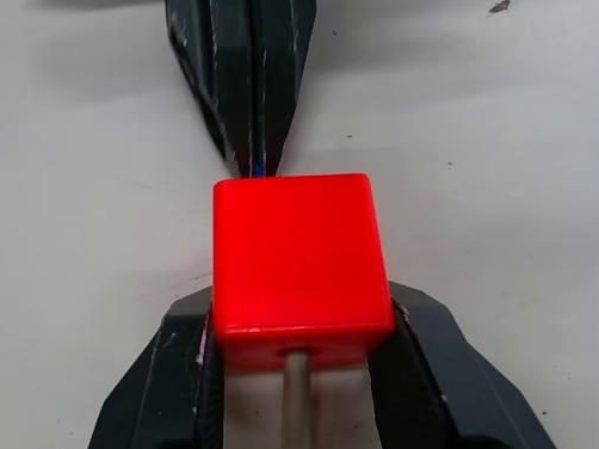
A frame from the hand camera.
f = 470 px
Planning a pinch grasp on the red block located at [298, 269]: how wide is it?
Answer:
0.028 m
